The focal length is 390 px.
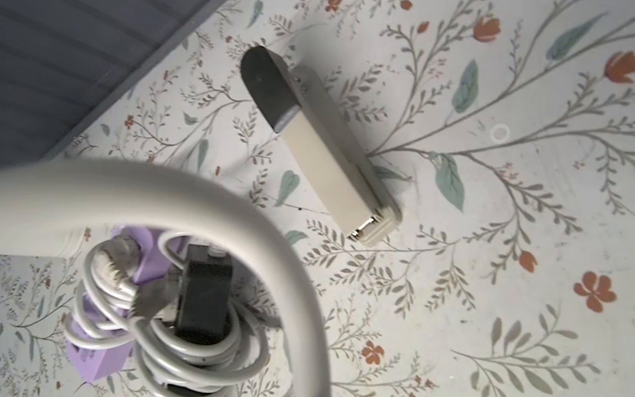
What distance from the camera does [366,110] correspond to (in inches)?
11.10

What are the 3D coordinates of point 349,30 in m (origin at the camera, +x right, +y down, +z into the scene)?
(0.024, -0.120, 0.301)

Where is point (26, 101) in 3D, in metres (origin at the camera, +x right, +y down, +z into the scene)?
(-0.399, -0.124, 0.542)

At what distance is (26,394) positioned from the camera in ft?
1.785

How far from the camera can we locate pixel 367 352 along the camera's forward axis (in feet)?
0.837

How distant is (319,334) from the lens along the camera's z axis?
0.073 meters

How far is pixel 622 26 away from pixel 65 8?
0.492 metres

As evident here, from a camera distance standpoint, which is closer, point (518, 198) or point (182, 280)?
point (518, 198)

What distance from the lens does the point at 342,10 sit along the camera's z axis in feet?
1.010

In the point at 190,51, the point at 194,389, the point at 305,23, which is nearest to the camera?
the point at 194,389

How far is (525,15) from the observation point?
227 millimetres

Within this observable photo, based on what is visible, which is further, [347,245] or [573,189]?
[347,245]

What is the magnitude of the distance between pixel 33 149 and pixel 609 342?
2.544 ft

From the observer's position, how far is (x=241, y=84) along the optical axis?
0.368 m

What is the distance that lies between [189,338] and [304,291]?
231 millimetres

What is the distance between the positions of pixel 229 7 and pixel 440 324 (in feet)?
1.101

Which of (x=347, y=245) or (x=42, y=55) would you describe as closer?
(x=347, y=245)

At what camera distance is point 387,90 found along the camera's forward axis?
27.5 centimetres

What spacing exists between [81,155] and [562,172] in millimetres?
566

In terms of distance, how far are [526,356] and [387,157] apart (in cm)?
13.5

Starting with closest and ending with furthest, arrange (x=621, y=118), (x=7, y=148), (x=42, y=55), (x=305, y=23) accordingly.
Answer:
(x=621, y=118) < (x=305, y=23) < (x=42, y=55) < (x=7, y=148)

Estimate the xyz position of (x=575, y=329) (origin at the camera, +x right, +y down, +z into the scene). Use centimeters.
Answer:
(12.6, 6.0, 19.3)

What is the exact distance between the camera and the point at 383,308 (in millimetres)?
253
